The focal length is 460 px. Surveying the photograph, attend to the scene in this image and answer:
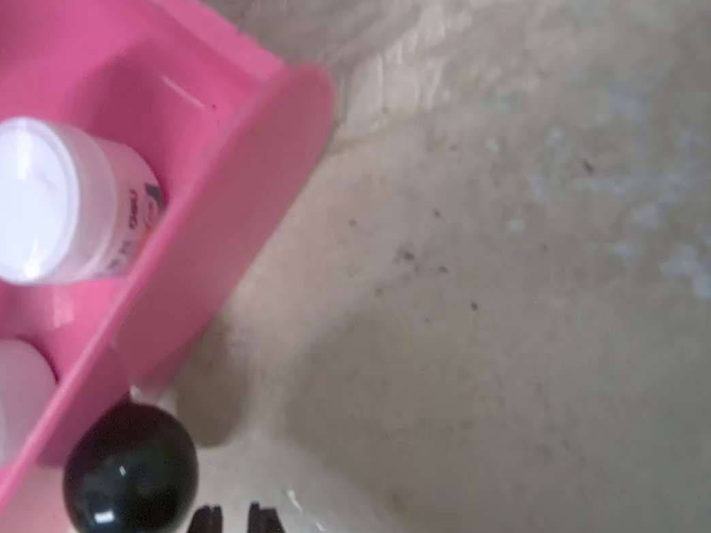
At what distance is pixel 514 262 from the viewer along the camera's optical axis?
0.108 m

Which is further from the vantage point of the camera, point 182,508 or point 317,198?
point 317,198

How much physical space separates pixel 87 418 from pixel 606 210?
11.3 centimetres

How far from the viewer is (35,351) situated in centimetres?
11.8

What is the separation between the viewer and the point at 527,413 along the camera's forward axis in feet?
0.349

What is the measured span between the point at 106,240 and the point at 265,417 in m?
0.059

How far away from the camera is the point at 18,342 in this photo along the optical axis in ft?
0.382

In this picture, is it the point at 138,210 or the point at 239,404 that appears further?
the point at 239,404

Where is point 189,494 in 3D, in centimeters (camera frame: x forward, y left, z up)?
(9.6, 3.7, -4.8)

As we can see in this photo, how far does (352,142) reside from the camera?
0.377ft

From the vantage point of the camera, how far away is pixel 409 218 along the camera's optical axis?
112 millimetres

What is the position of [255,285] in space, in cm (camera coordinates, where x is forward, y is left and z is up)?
(11.9, 2.7, -0.5)

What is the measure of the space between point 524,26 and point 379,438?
0.088 m

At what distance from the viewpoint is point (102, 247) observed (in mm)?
90

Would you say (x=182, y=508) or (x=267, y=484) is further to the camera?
(x=267, y=484)

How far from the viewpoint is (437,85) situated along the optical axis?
0.111m

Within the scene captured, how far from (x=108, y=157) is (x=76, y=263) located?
2.4 cm

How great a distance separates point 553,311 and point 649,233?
21mm

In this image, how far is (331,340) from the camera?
0.376 ft

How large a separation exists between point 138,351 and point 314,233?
50mm

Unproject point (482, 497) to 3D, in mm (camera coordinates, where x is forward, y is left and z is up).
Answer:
(108, -25, -46)
